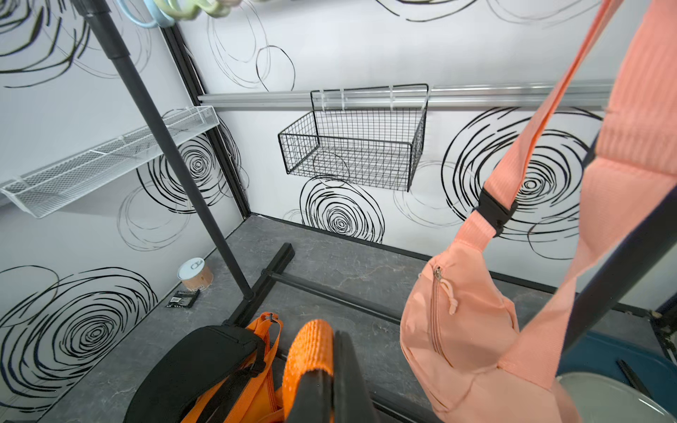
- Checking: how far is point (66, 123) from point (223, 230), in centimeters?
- 50.6 centimeters
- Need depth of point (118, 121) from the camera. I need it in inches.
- 23.3 inches
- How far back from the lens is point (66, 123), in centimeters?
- 51.4 centimeters
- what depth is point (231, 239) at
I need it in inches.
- 33.8 inches
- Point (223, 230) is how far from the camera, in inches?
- 36.5 inches
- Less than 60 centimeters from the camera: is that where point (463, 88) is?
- Yes
